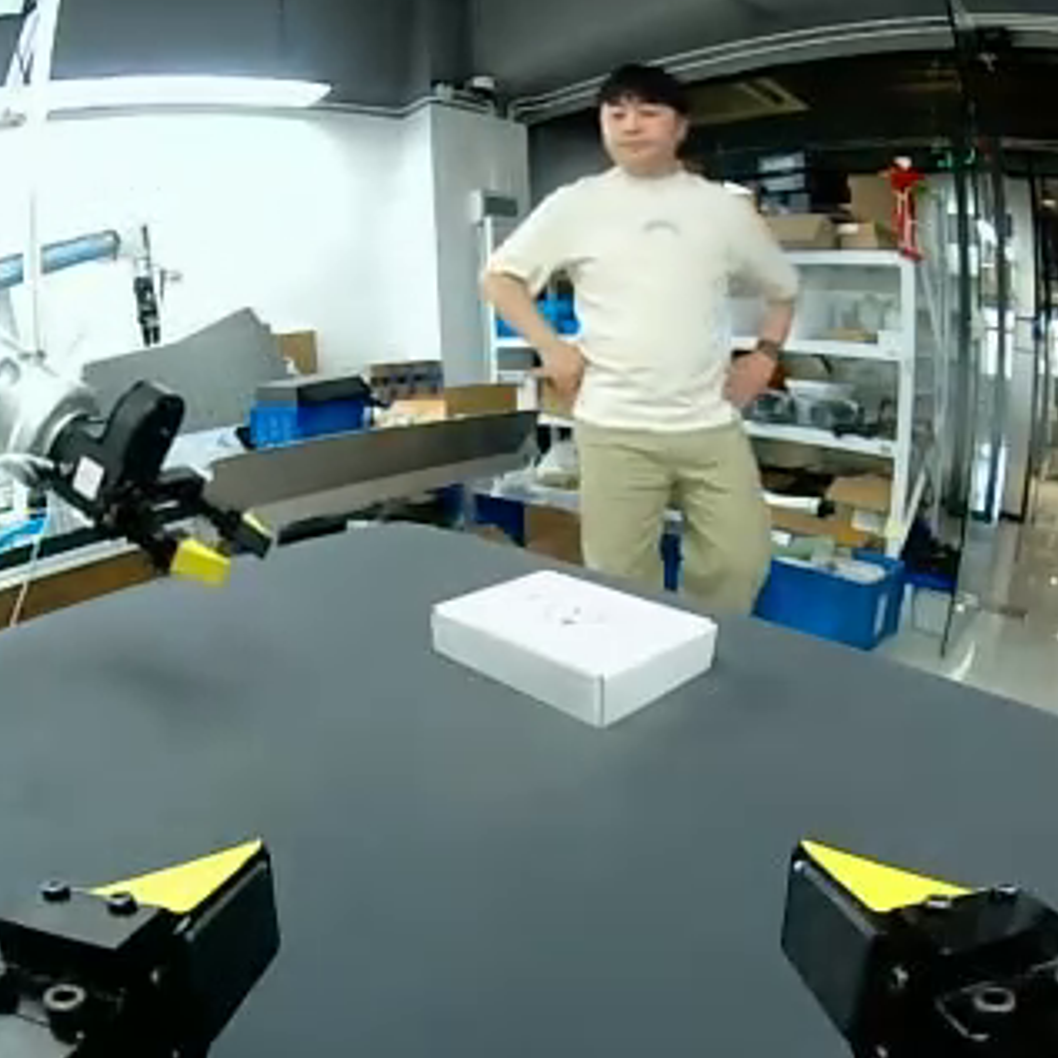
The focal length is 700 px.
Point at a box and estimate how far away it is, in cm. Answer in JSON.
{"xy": [572, 645], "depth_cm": 53.4}
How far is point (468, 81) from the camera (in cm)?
325.8
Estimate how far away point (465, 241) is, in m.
3.68
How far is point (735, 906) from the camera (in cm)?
31.9
